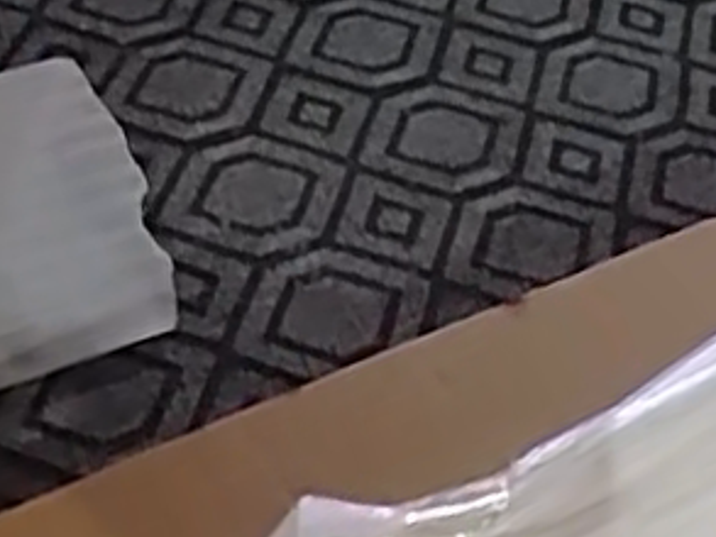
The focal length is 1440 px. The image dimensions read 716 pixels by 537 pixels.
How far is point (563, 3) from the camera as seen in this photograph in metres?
1.319

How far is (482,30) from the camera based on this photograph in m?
1.282

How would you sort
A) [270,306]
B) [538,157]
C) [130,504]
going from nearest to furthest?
[130,504] < [270,306] < [538,157]

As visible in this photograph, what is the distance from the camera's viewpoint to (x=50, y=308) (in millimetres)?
963

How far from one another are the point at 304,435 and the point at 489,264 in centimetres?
30.8

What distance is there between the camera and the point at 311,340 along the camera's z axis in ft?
3.372

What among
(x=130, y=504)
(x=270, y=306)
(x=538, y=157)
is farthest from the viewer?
(x=538, y=157)

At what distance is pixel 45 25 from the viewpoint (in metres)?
1.252

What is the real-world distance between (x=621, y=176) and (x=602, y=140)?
0.043 metres

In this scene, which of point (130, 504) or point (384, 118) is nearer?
point (130, 504)

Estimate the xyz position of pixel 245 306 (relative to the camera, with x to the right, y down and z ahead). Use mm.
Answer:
(-80, 27, 1047)

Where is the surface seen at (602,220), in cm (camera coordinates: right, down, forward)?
(19.3, -3.8, 112.3)

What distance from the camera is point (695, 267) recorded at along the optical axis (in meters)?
0.912

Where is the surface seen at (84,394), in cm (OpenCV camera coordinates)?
(-18.1, 8.3, 97.4)

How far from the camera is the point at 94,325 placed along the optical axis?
96.9 cm

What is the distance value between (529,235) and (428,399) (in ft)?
0.982

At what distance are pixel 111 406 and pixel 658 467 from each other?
493 millimetres

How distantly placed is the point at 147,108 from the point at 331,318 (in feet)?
0.890

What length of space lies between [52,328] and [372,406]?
0.248 m

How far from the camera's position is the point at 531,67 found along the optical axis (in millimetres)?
1240

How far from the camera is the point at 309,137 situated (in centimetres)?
117.2
